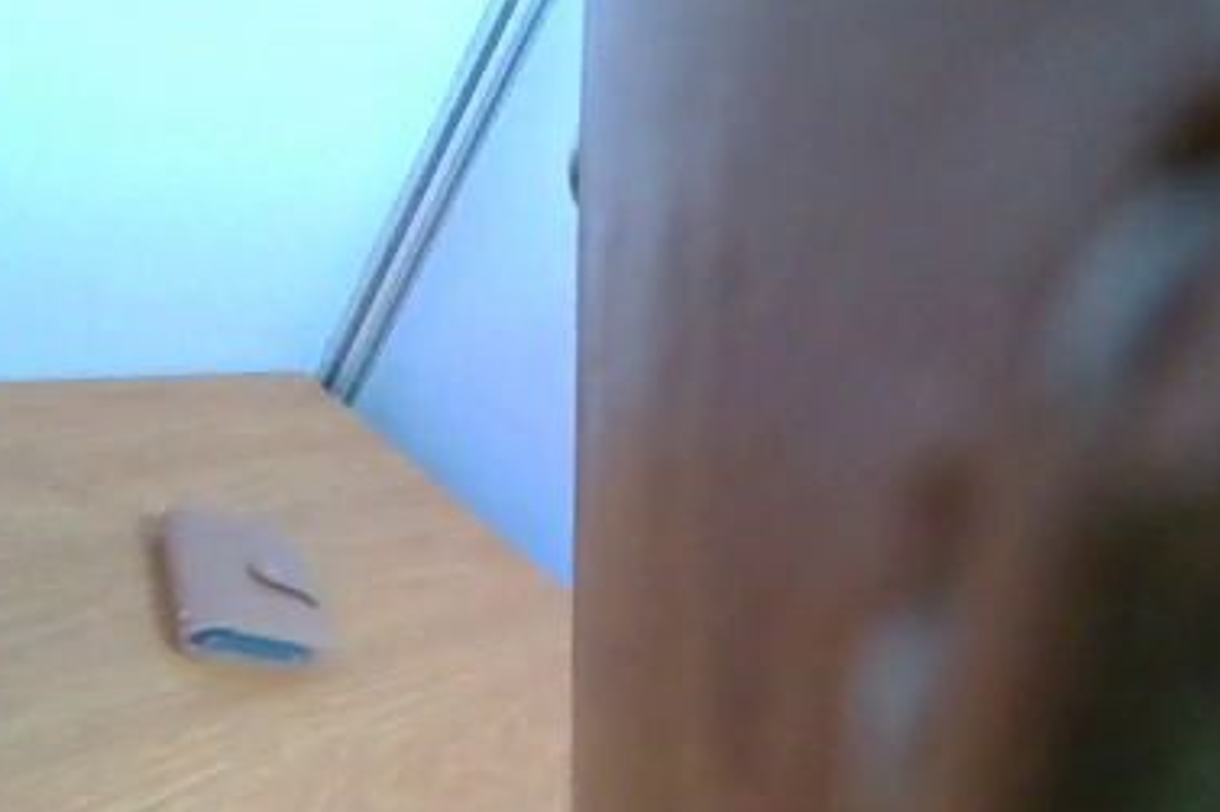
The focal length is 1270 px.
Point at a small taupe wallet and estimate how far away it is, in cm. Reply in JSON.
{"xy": [247, 603], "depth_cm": 65.2}
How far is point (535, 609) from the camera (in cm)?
84.8
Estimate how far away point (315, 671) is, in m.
0.668
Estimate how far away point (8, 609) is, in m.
0.585
